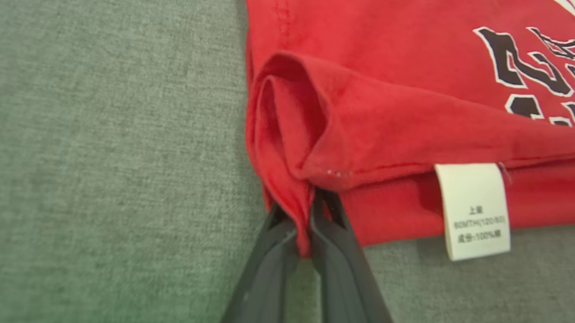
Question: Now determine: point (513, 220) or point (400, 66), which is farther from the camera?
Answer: It's point (400, 66).

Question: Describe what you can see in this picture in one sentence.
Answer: A dark gripper is pinching the edge of a folded red garment with black-and-white print and a white tag, lying on a grey-green fabric surface.

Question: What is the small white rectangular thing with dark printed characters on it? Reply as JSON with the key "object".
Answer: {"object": "clothing tag"}

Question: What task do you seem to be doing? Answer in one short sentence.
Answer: I seem to be folding or moving a red garment.

